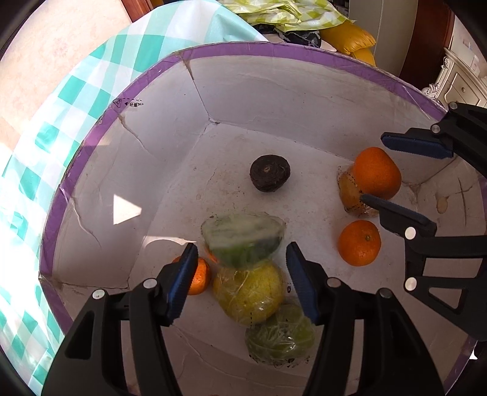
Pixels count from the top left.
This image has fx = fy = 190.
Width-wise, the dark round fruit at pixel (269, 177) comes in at 4 centimetres.
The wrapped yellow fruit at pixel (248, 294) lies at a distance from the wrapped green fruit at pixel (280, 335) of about 4 centimetres.
